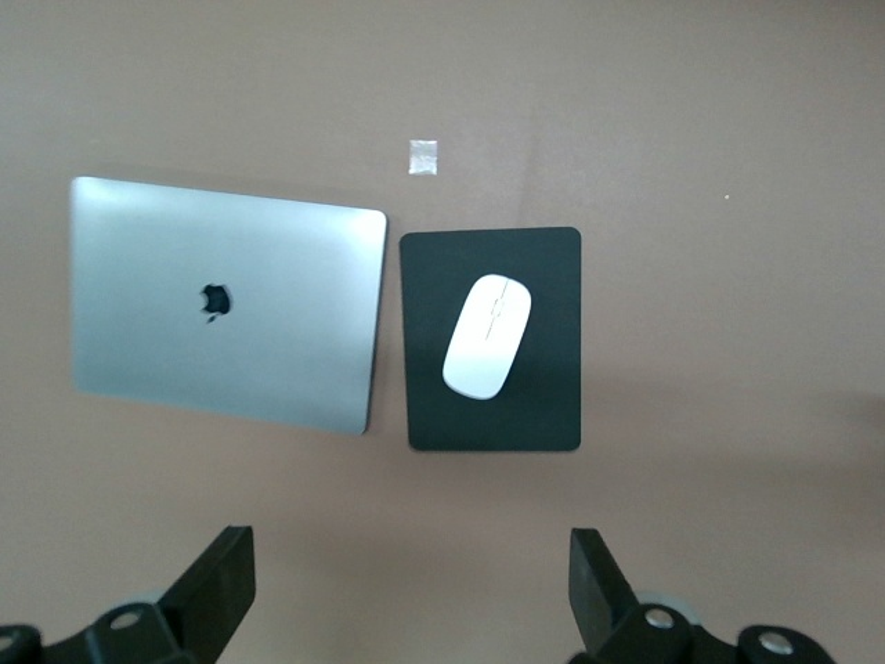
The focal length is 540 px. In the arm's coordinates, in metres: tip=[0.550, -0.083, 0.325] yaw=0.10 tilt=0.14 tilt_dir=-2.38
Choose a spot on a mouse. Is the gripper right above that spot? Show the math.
Mouse: pixel (487, 338)
Spot straight below the gripper: (476, 342)
Offset right in the picture: about 0.009 m
Offset up in the picture: about 0.004 m
Picture right, in the arm's axes = (cos(yaw), sin(yaw)) = (cos(0.10), sin(0.10)) = (0.995, 0.100)
Picture up, in the arm's axes = (-sin(yaw), cos(yaw)) = (-0.100, 0.995)
Move = offset right * picture right + offset up * picture up = 0.009 * (0.995, 0.100) + 0.004 * (-0.100, 0.995) = (0.009, 0.005) m
New position = tip + move = (0.550, -0.083) + (0.009, 0.005) = (0.559, -0.078) m
Distance to move = sqrt(0.009^2 + 0.005^2) = 0.010 m
Lined up (within 0.02 m)? 0.010 < 0.02, so yes
